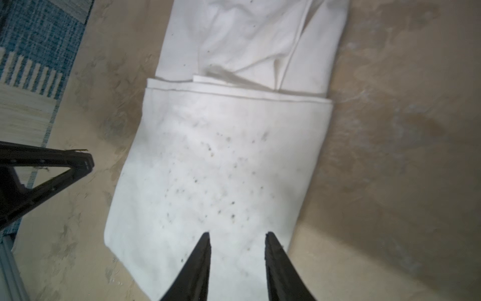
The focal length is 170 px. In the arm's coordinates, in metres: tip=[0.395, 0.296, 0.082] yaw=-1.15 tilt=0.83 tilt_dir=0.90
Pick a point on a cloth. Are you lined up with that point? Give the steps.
Cloth: pixel (218, 169)
Going straight down, the gripper lands at: (267, 226)
Error right in the image ≈ -0.045 m
Error up in the image ≈ 0.048 m
Image right, in the arm's axes = (cos(yaw), sin(yaw)) = (cos(-1.15), sin(-1.15)) = (0.408, -0.913)
Image up, in the arm's axes = (-sin(yaw), cos(yaw)) = (0.913, 0.408)
Move = error right * image right + error up * image up = -0.045 * (0.408, -0.913) + 0.048 * (0.913, 0.408) = (0.025, 0.061) m
Goal = tip + move = (0.395, 0.296) + (0.025, 0.061) = (0.420, 0.357) m
Distance to move = sqrt(0.025^2 + 0.061^2) = 0.066 m
Lined up (within 0.02 m)? 0.066 >= 0.02, so no
